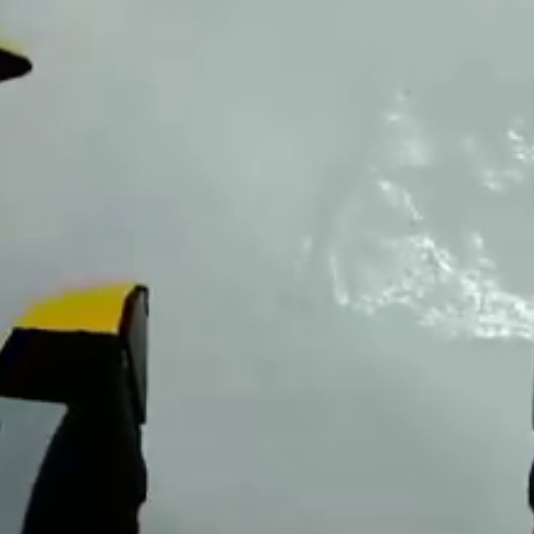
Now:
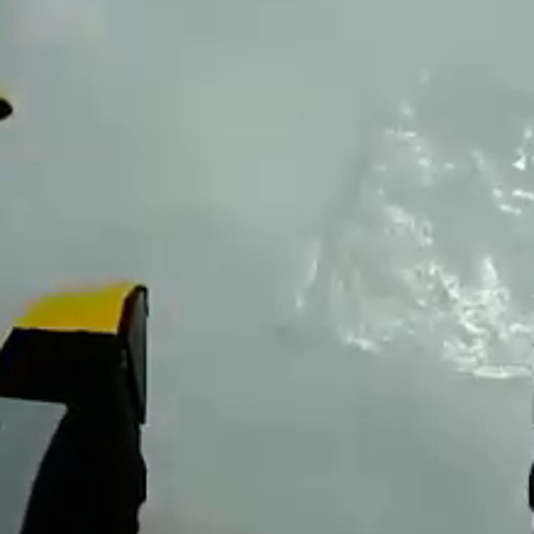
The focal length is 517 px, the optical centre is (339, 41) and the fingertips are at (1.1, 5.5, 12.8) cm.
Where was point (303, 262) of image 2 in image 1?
[299, 253]
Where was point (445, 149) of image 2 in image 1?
[439, 145]
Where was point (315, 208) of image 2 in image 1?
[311, 199]
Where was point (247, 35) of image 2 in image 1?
[251, 27]
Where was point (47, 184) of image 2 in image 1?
[53, 168]
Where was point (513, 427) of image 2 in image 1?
[505, 411]
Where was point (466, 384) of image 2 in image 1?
[461, 368]
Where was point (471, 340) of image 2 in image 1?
[465, 325]
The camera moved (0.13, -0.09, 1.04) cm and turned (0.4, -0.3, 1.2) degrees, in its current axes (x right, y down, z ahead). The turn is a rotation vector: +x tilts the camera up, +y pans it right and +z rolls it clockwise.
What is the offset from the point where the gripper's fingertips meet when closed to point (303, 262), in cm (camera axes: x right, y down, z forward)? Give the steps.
In image 1: (299, 253)
Lens distortion: too large to triangulate
Depth by eye ≈ 21.3 cm
Right of the camera ≈ -1.6 cm
Down from the camera ≈ 9.8 cm
Offset = (right, down, depth) − fingertips = (-1.6, 9.8, 21.3) − (1.1, 5.5, 12.8) = (-2.7, 4.3, 8.5) cm
Is that point where the fingertips would close? no
